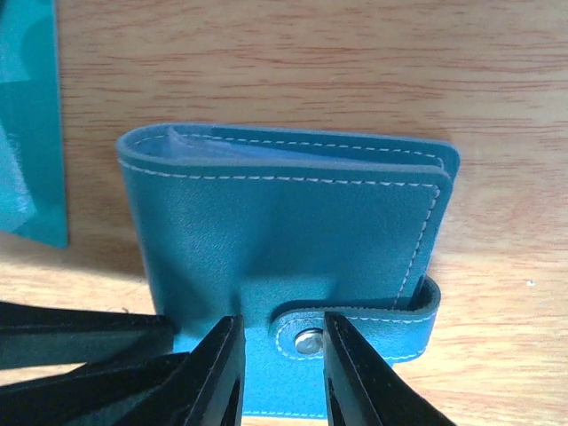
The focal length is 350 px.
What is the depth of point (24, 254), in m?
0.117
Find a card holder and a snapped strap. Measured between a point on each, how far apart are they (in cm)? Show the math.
Card holder: pixel (284, 222), depth: about 7.9 cm
Snapped strap: pixel (364, 321), depth: about 9.2 cm
Offset across the image: about 3.4 cm
Depth offset = 9.2 - 7.9 = 1.3 cm
Straight-line distance = sqrt(offset across the image^2 + depth offset^2) = sqrt(3.4^2 + 1.3^2) = 3.6 cm
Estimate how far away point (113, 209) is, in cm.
10.3
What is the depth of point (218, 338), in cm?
7.7
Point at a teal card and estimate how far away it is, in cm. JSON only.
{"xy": [32, 115], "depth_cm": 8.8}
